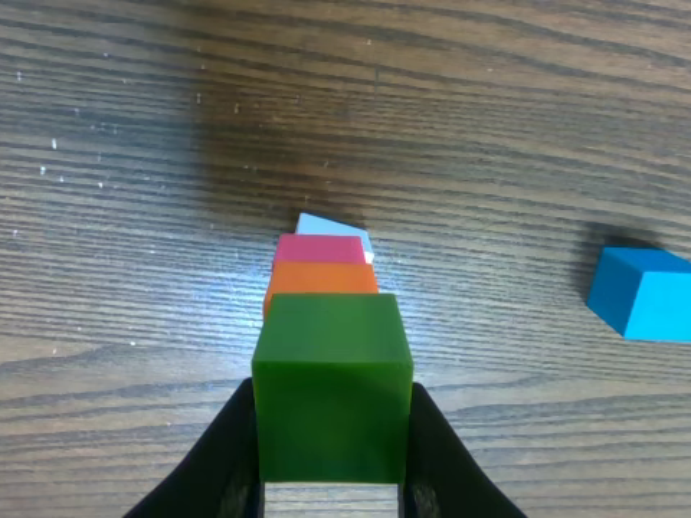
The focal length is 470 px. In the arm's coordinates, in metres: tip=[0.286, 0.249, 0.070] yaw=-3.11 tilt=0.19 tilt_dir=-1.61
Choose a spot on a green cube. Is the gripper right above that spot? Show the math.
Green cube: pixel (331, 389)
Going straight down, the gripper lands at: (327, 408)
Error right in the picture ~ 0.001 m
Error up in the picture ~ 0.016 m
Picture right, in the arm's axes = (cos(yaw), sin(yaw)) = (cos(-3.11), sin(-3.11)) = (-1.000, -0.032)
Picture up, in the arm's axes = (-sin(yaw), cos(yaw)) = (0.032, -1.000)
Move = error right * picture right + error up * picture up = 0.001 * (-1.000, -0.032) + 0.016 * (0.032, -1.000) = (0.000, -0.016) m
New position = tip + move = (0.286, 0.249) + (0.000, -0.016) = (0.286, 0.233) m
Length of the move = sqrt(0.000**2 + (-0.016)**2) = 0.016 m
Lined up (within 0.02 m)? 0.016 < 0.02, so yes
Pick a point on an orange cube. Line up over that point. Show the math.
Orange cube: pixel (321, 281)
Going straight down, the gripper lands at: (327, 408)
Error right in the picture ~ -0.001 m
Error up in the picture ~ 0.021 m
Picture right, in the arm's axes = (cos(yaw), sin(yaw)) = (cos(-3.11), sin(-3.11)) = (-1.000, -0.032)
Picture up, in the arm's axes = (-sin(yaw), cos(yaw)) = (0.032, -1.000)
Move = error right * picture right + error up * picture up = -0.001 * (-1.000, -0.032) + 0.021 * (0.032, -1.000) = (0.002, -0.021) m
New position = tip + move = (0.286, 0.249) + (0.002, -0.021) = (0.288, 0.228) m
Length of the move = sqrt(0.002**2 + (-0.021)**2) = 0.021 m
Lined up before the move (within 0.02 m)? 0.021 >= 0.02, so no
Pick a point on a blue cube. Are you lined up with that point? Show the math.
Blue cube: pixel (648, 292)
Going straight down, the gripper lands at: (327, 408)
Error right in the picture ~ 0.108 m
Error up in the picture ~ 0.004 m
Picture right, in the arm's axes = (cos(yaw), sin(yaw)) = (cos(-3.11), sin(-3.11)) = (-1.000, -0.032)
Picture up, in the arm's axes = (-sin(yaw), cos(yaw)) = (0.032, -1.000)
Move = error right * picture right + error up * picture up = 0.108 * (-1.000, -0.032) + 0.004 * (0.032, -1.000) = (-0.108, -0.007) m
New position = tip + move = (0.286, 0.249) + (-0.108, -0.007) = (0.178, 0.242) m
Length of the move = sqrt((-0.108)**2 + (-0.007)**2) = 0.108 m
Lined up (within 0.02 m)? 0.108 >= 0.02, so no
